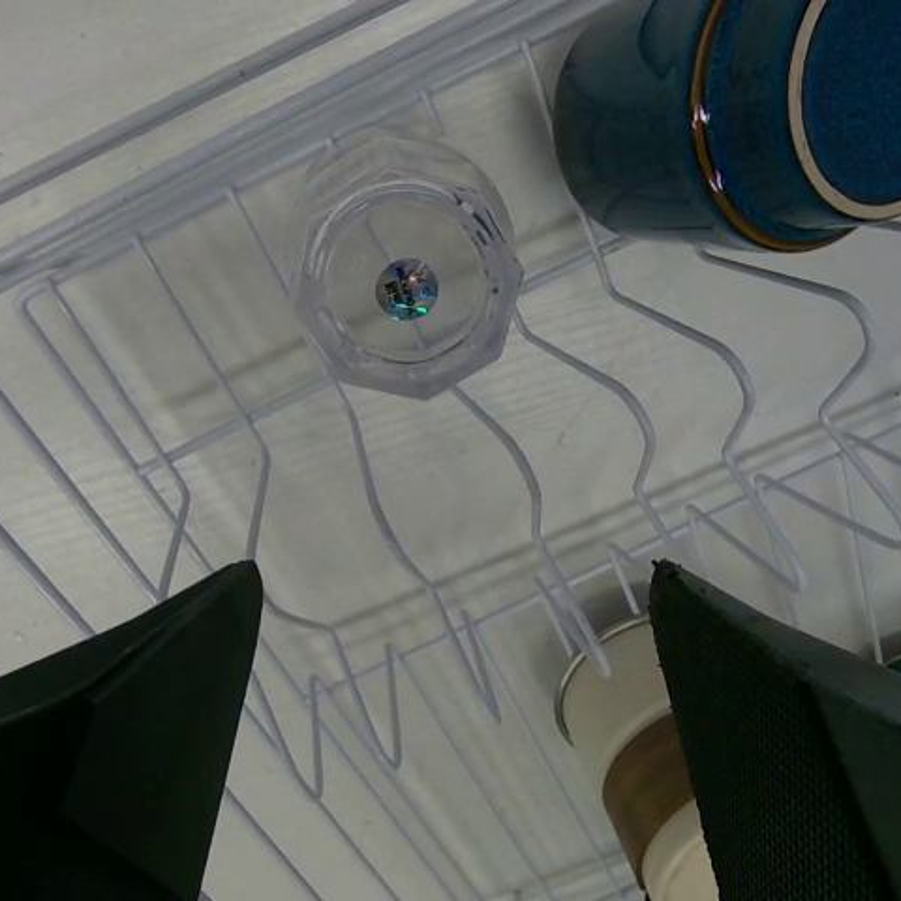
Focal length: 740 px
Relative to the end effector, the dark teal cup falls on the right.
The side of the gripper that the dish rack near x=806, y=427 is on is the right.
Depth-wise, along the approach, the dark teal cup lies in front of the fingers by 6.1 cm.
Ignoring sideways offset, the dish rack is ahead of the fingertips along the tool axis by 11.1 cm.
